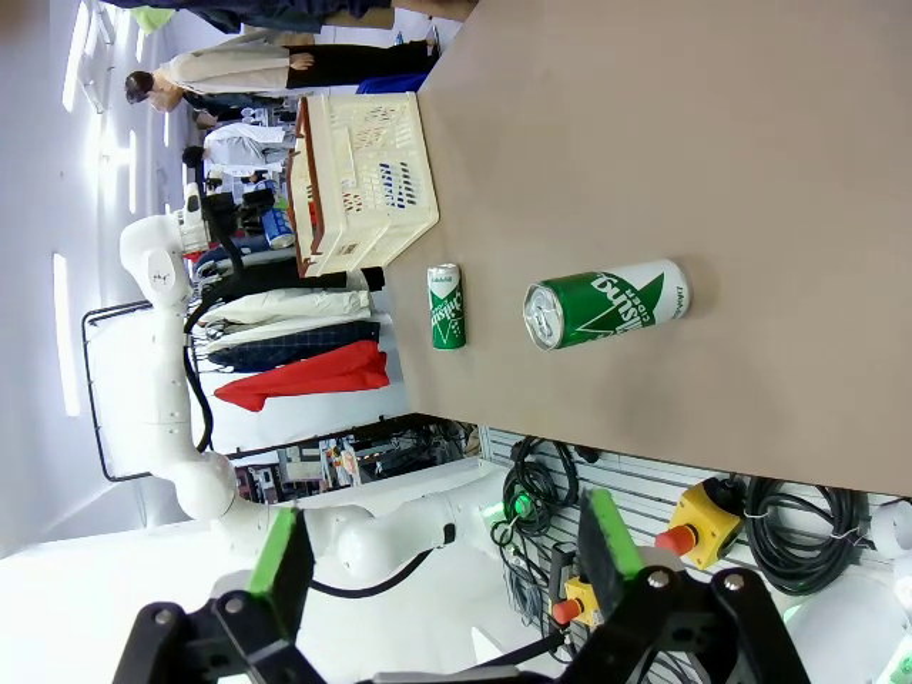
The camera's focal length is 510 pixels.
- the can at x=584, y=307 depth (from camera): 35.1 cm
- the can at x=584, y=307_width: 4.9 cm
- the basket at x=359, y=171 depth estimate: 80.0 cm
